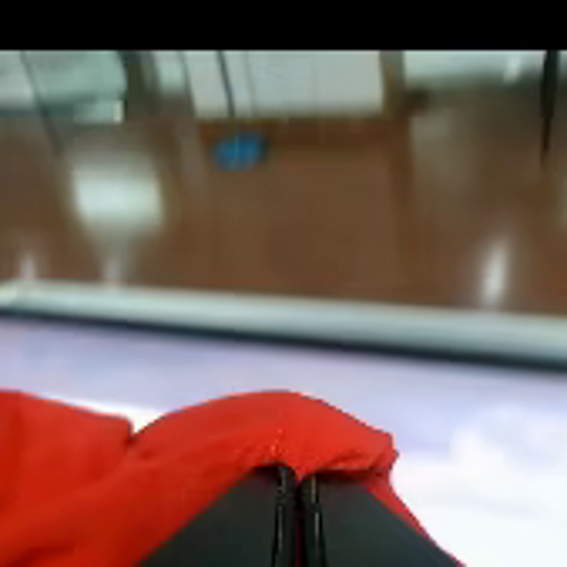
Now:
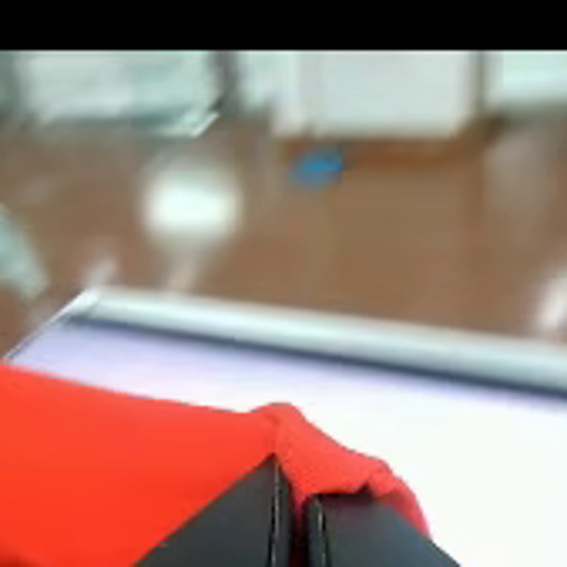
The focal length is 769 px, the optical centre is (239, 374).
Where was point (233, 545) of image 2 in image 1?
on the gripper
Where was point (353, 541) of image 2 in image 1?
on the gripper
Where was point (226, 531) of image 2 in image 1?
on the gripper
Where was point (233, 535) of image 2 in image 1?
on the gripper
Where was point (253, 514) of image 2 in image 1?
on the gripper
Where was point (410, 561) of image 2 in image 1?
on the gripper
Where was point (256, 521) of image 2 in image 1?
on the gripper
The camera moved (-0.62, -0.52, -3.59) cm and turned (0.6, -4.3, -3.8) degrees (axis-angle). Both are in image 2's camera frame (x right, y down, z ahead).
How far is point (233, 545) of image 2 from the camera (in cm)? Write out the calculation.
Match in image 1: it moves with the camera, so can't triangulate
Estimated depth ~ 11.5 cm
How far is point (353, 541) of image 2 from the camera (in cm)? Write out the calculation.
Match in image 1: it moves with the camera, so can't triangulate
Estimated depth ~ 12.0 cm
